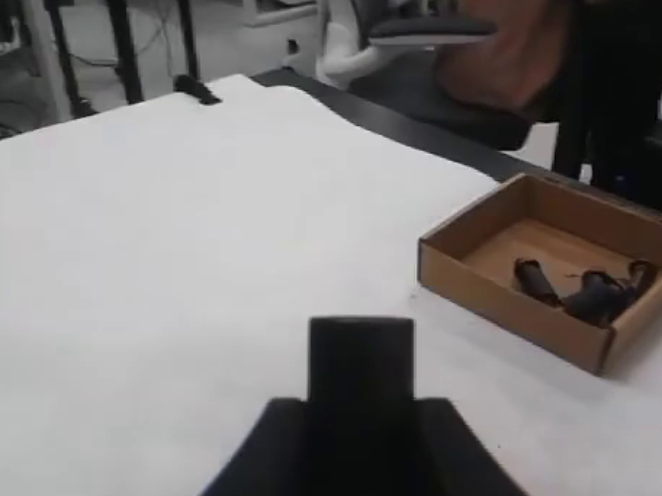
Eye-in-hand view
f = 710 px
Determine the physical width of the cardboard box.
The span of the cardboard box from edge to edge is 16.1 centimetres.
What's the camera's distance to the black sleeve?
By my estimate, the black sleeve is 10.8 centimetres from the camera.
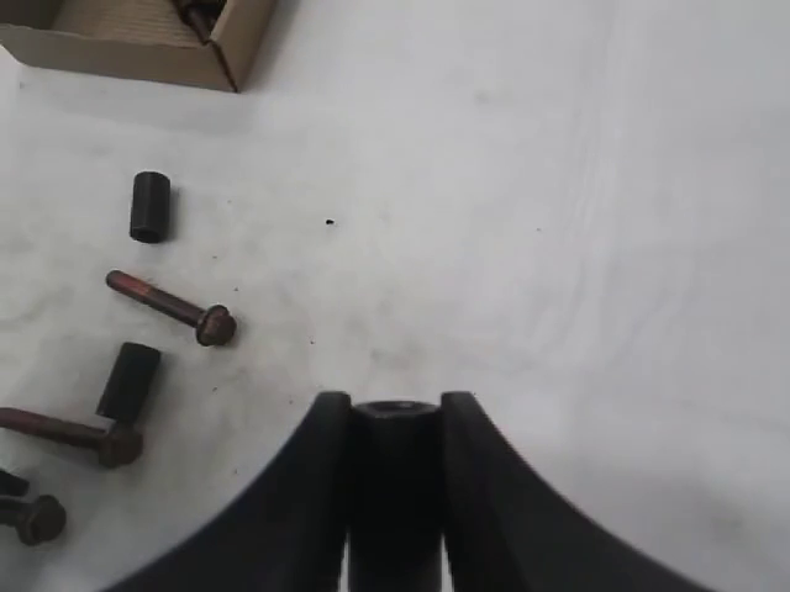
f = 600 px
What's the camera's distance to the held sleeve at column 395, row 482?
By my estimate, the held sleeve at column 395, row 482 is 10.2 centimetres from the camera.
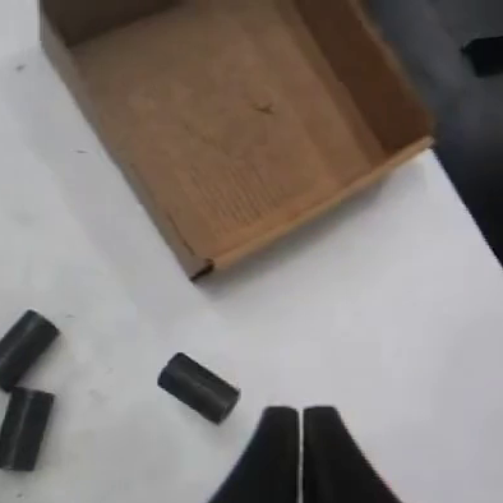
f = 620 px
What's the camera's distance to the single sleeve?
By my estimate, the single sleeve is 29.9 centimetres from the camera.
